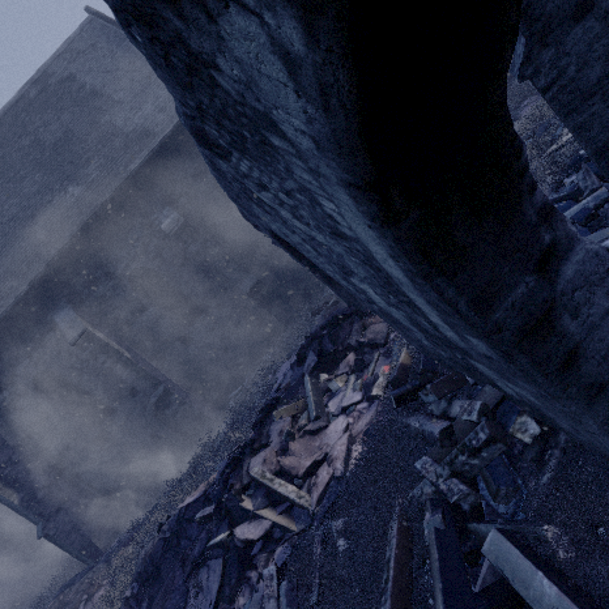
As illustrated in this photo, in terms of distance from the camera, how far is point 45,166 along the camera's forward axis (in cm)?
1465

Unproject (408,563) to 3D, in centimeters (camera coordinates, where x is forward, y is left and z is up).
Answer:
(362, -90, -223)

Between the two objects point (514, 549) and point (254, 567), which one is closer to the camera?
point (514, 549)

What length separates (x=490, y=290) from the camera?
2.31 metres

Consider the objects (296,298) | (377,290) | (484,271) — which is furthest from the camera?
(296,298)

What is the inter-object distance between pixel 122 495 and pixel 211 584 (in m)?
9.43

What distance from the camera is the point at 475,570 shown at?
3535 mm

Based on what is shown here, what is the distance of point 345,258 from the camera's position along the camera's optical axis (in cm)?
369

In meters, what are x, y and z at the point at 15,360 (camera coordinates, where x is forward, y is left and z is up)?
(13.36, 8.96, -1.70)

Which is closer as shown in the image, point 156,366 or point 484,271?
point 484,271

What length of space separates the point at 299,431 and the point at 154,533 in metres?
5.86

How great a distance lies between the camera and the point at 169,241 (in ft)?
45.7

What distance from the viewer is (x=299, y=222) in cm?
396

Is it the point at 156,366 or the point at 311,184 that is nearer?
the point at 311,184

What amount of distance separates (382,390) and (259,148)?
16.1ft

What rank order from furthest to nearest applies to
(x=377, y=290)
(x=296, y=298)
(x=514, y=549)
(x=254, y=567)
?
1. (x=296, y=298)
2. (x=254, y=567)
3. (x=377, y=290)
4. (x=514, y=549)

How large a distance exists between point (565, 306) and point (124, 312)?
1362 cm

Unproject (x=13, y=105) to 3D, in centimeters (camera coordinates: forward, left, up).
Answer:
(1625, 1108, 764)

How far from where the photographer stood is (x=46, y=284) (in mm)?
13353

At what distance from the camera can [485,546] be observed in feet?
9.83

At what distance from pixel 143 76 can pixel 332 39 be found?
649 inches

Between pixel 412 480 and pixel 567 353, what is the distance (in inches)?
105

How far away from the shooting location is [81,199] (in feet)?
44.6
